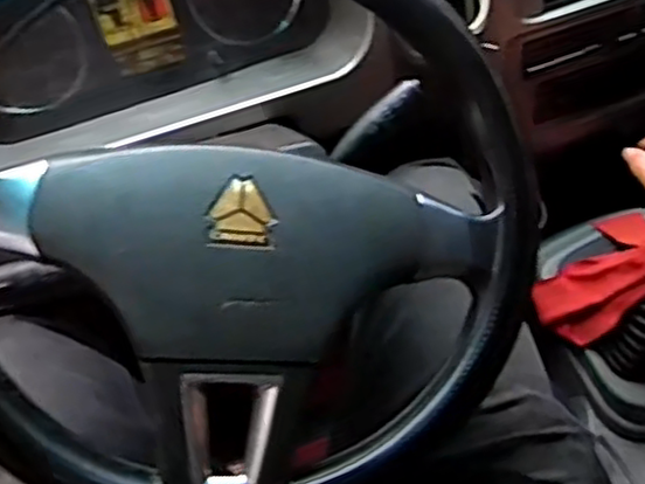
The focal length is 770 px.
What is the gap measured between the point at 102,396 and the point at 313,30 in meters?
0.38

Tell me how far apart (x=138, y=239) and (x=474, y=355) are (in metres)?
0.23

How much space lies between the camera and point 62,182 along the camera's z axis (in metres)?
0.49

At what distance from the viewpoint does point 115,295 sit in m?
0.49

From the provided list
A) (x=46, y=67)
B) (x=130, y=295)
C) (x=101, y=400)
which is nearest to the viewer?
(x=130, y=295)

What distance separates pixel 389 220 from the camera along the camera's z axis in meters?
0.52

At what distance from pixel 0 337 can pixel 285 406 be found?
1.042 ft

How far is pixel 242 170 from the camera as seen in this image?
51.6cm

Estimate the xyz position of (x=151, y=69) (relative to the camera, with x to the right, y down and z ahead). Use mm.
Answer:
(-156, -159, 740)

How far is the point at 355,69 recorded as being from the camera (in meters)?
0.68

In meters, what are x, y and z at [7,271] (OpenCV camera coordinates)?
(-0.219, 0.021, 0.570)

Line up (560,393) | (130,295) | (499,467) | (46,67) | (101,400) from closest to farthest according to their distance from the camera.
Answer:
(130,295), (499,467), (101,400), (46,67), (560,393)

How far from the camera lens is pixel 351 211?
0.52 metres

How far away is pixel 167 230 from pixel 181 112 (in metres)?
0.24

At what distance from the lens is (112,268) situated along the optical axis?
48.7cm

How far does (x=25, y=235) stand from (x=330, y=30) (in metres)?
0.36

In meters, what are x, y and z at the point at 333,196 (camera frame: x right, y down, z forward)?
(0.009, -0.030, 0.520)

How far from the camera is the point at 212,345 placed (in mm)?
495

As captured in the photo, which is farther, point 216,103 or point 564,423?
point 216,103

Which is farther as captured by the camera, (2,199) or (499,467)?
(499,467)

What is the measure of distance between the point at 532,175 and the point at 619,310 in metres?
0.28

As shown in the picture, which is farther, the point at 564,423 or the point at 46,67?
the point at 46,67

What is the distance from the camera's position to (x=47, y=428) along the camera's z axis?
19.39 inches
